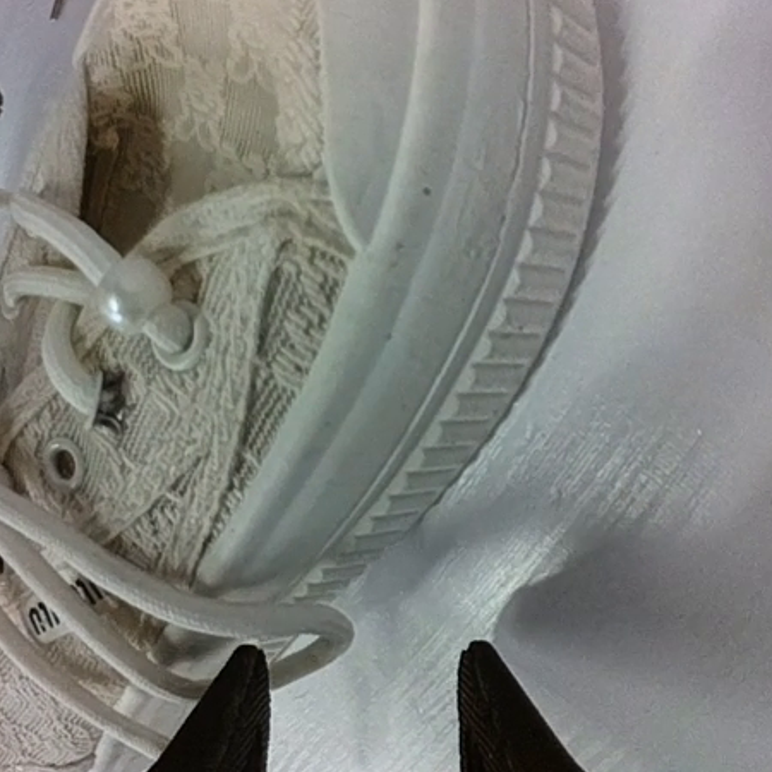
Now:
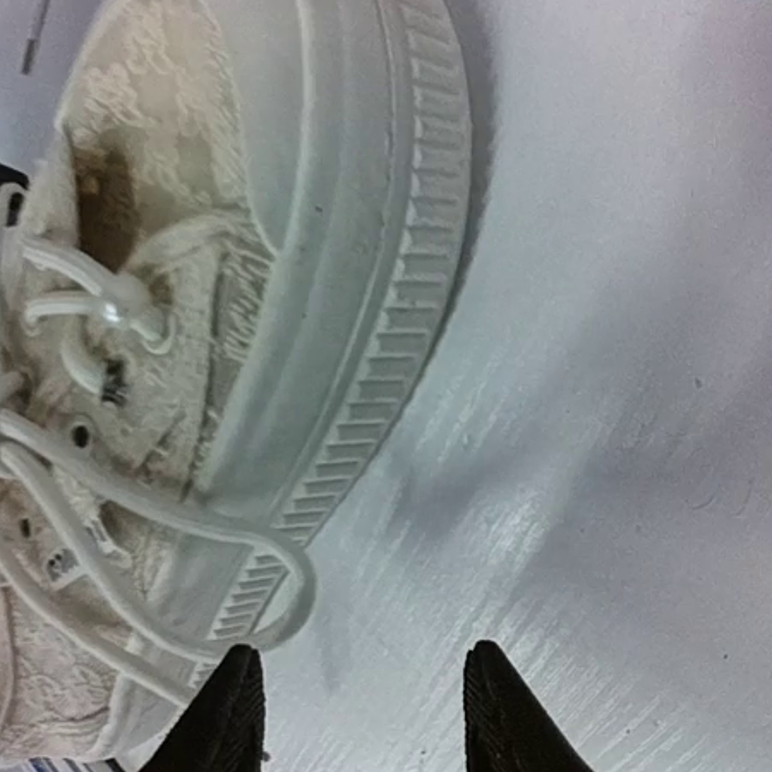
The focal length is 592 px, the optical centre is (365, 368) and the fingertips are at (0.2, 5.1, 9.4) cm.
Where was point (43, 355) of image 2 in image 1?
[20, 349]
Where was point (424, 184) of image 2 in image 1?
[555, 174]
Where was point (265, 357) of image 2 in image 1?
[329, 389]
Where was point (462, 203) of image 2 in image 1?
[587, 204]
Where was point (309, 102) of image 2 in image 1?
[426, 37]
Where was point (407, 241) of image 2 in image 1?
[527, 246]
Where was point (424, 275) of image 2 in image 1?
[537, 292]
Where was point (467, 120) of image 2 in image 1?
[601, 101]
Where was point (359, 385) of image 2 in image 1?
[440, 425]
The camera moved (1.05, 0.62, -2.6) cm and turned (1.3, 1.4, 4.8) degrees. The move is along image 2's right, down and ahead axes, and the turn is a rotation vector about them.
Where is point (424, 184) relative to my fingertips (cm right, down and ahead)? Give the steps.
Same point in image 1: (555, 174)
Lens distortion: noticeable, but triangulation still works here
Corrected for the turn = (555, 174) rotated by (-1.3, -1.4, -4.8) degrees = (522, 176)
Shift in x = 522 - 424 = 98 px
Pixels from centre = 522 - 365 = 157 px
Depth = (focal length · move right - pixels from centre · move ahead) / shift = (592 · 1.05 - 157 · (-2.6)) / 98 = (621.6 - (-408.2)) / 98 = 1029.8 / 98 = 10.5 cm
Right of the camera = (x - centre x) · depth / focal length = (424 - 365) · 10.5 / 592 = 1.0 cm
Down from the camera = (y - centre y) · depth / focal length = (184 - 368) · 10.5 / 592 = -3.3 cm
Offset = (right, down, depth) - fingertips = (1.0, -3.3, 10.5) - (0.2, 5.1, 9.4) = (0.8, -8.4, 1.1) cm
Would the fingertips close on that exact spot? no
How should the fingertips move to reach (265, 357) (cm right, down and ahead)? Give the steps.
Same point in image 1: (329, 389)
Lens distortion: small
Corrected for the turn = (329, 389) rotated by (-1.3, -1.4, -4.8) degrees = (317, 406)
Shift in x = 317 - 265 = 52 px
Pixels from centre = 317 - 365 = -48 px
Depth = (focal length · move right - pixels from centre · move ahead) / shift = (592 · 1.05 - (-48) · (-2.6)) / 52 = (621.6 - 124.8) / 52 = 496.8 / 52 = 9.6 cm
Right of the camera = (x - centre x) · depth / focal length = (265 - 365) · 9.6 / 592 = -1.6 cm
Down from the camera = (y - centre y) · depth / focal length = (357 - 368) · 9.6 / 592 = -0.2 cm
Offset = (right, down, depth) - fingertips = (-1.6, -0.2, 9.6) - (0.2, 5.1, 9.4) = (-1.8, -5.3, 0.2) cm
Would the fingertips close on that exact spot? no
